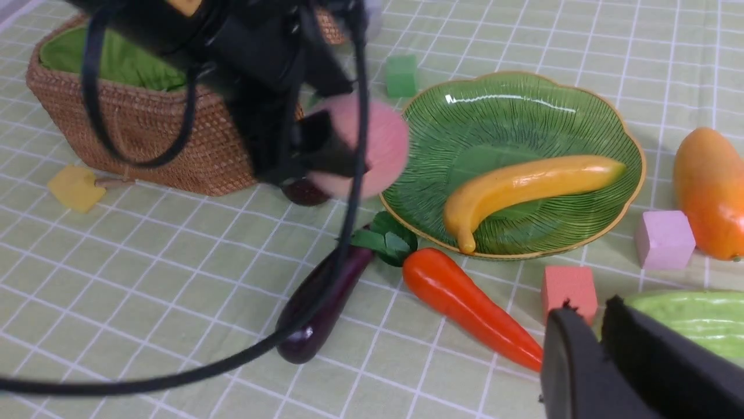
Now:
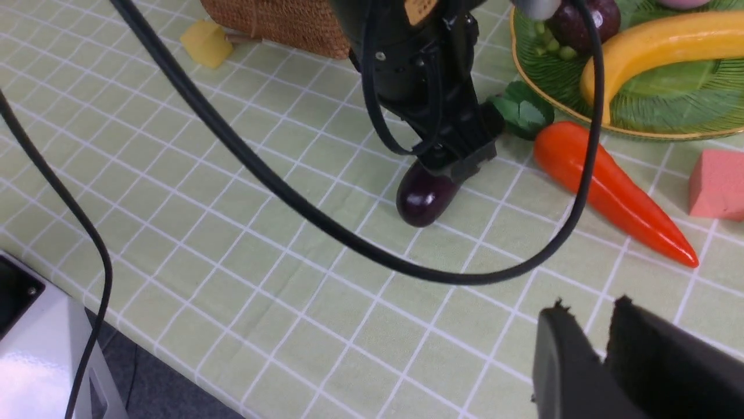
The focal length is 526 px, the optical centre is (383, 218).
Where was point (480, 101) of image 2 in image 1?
[353, 230]
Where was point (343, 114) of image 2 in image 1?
[221, 251]
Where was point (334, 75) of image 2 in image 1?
[211, 212]
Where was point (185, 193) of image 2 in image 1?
[47, 349]
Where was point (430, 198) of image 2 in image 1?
[309, 330]
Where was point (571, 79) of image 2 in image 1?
[431, 206]
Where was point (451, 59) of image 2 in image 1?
moved
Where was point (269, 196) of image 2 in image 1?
[141, 345]
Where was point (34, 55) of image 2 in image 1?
out of view
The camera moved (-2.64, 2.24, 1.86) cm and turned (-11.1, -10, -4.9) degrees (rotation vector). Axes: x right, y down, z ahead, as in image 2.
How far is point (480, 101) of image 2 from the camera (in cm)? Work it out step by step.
Match in image 1: (353, 230)
Lens distortion: small
Corrected for the turn = (353, 230) rotated by (11.1, 10, 4.9) degrees = (449, 128)
Shift in x = 449 − 480 = -31 px
Pixels from centre = 449 − 383 = 66 px
Depth = (focal length × move right − pixels from centre × move ahead) ÷ shift = (526 × (-2.64) − 66 × 1.86) ÷ (-31) = (-1388.64 − 122.76) ÷ (-31) = -1511.4 ÷ (-31) = 48.8 cm
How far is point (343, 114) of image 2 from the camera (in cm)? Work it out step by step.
Match in image 1: (221, 251)
Lens distortion: small
Corrected for the turn = (221, 251) rotated by (11.1, 10, 4.9) degrees = (319, 139)
Shift in y = 139 − 114 = 25 px
Pixels from centre = 139 − 218 = -79 px
Depth = (focal length × move down − pixels from centre × move ahead) ÷ shift = (526 × 2.24 − (-79) × 1.86) ÷ 25 = (1178.24 − (-146.94)) ÷ 25 = 1325.18 ÷ 25 = 53.0 cm
